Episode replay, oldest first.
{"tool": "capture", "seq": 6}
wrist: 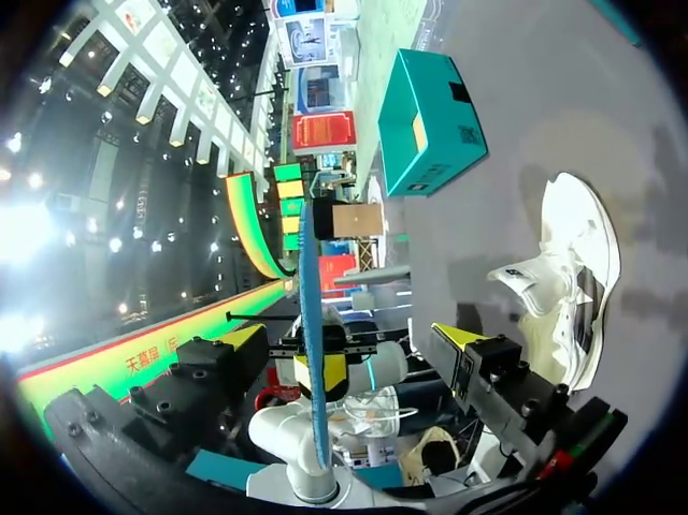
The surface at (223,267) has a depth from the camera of 6.67 m.
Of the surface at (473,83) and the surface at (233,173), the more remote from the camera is the surface at (233,173).
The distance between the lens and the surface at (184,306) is 4.76 m.
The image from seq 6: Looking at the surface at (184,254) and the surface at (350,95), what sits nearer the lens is the surface at (184,254).
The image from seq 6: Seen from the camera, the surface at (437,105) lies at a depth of 0.37 m.
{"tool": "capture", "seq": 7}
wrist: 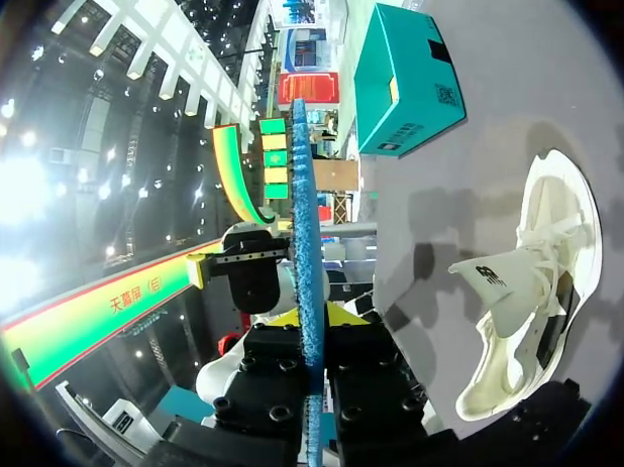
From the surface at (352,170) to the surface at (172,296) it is 5.92 m.
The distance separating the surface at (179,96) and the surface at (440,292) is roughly 7.24 m.
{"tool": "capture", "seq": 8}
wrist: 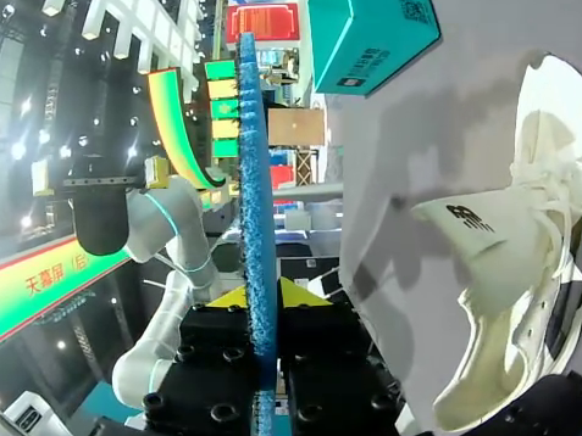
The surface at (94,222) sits 0.22 m from the camera.
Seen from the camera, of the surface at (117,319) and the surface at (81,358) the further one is the surface at (117,319).
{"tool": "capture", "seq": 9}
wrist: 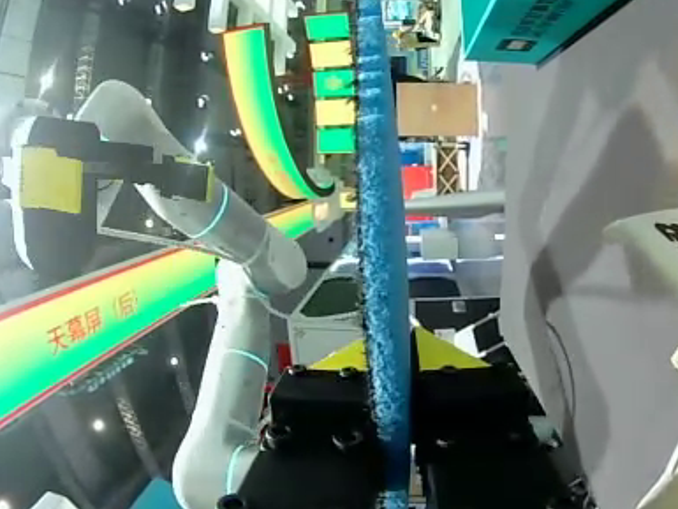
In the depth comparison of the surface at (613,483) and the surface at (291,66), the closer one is the surface at (613,483).
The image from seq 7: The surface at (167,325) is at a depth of 4.84 m.
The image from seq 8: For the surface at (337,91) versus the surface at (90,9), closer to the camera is the surface at (337,91).
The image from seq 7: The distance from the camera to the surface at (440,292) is 0.40 m.
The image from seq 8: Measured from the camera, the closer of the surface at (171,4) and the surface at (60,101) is the surface at (60,101).
